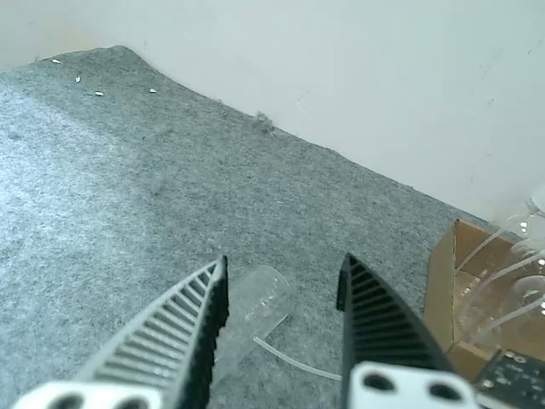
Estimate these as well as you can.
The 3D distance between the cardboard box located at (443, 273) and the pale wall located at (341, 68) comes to 26.9 cm.
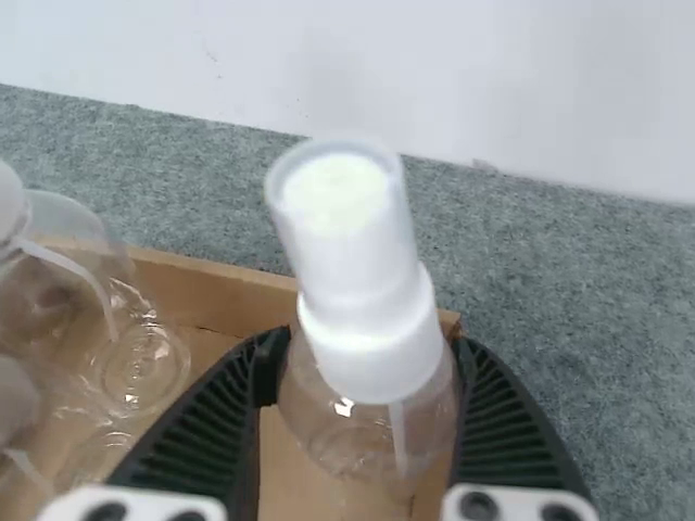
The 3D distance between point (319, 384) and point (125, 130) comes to 22.3 cm.
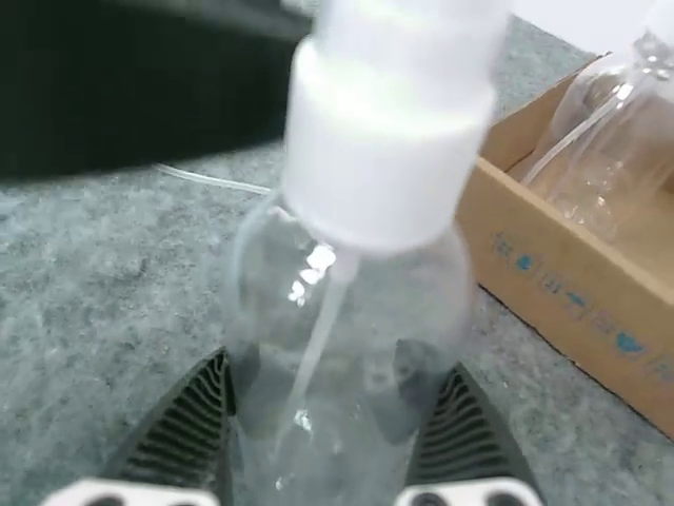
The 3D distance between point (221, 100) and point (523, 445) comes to 15.3 cm.
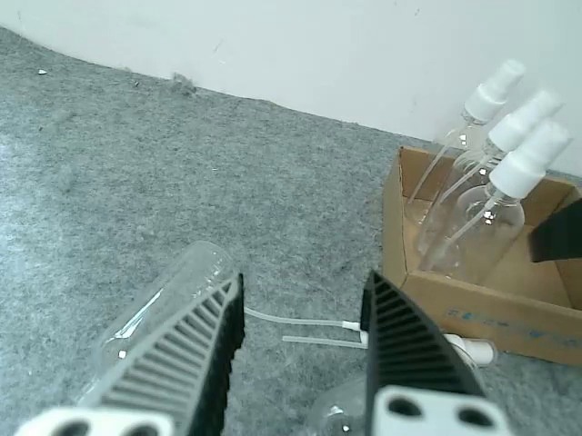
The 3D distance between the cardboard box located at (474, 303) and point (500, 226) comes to 5.1 cm.
